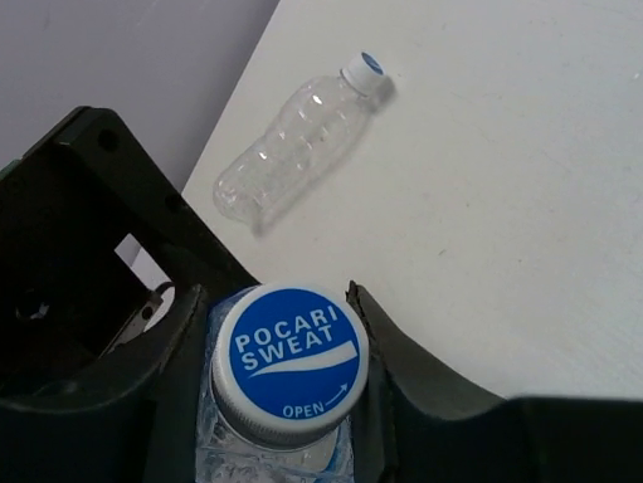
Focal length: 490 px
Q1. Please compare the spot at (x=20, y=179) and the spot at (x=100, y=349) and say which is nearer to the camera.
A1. the spot at (x=20, y=179)

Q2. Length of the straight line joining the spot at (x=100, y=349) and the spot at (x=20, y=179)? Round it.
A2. approximately 7 centimeters

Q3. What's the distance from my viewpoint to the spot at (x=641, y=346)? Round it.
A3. approximately 24 centimeters

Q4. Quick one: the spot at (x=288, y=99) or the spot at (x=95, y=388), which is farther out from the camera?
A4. the spot at (x=288, y=99)

